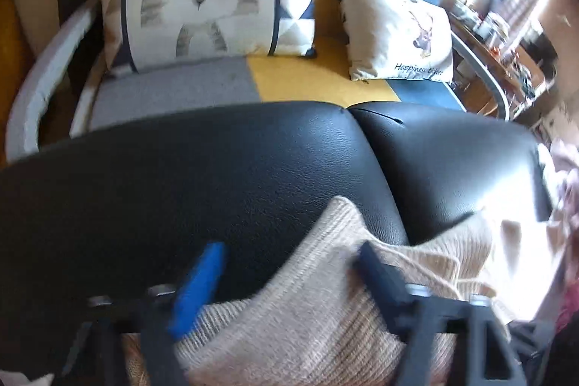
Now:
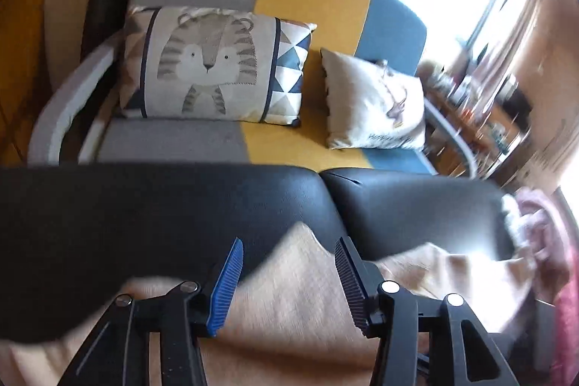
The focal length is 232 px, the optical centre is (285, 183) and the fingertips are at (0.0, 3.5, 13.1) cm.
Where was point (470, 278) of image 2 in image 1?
[519, 247]
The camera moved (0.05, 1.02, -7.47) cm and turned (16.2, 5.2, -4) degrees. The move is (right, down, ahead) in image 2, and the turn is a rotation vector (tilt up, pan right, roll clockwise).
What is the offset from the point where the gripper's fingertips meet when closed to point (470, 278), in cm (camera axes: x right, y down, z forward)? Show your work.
In image 1: (519, 247)
Lens distortion: too large to triangulate
Depth by eye ≈ 20.1 cm
Right of the camera ≈ 22.9 cm
Down from the camera ≈ 11.7 cm
Offset = (right, down, depth) − fingertips = (22.9, 11.7, 20.1) − (0.0, 3.5, 13.1) = (22.9, 8.2, 7.0) cm
Would closing now pinch that exact spot? no
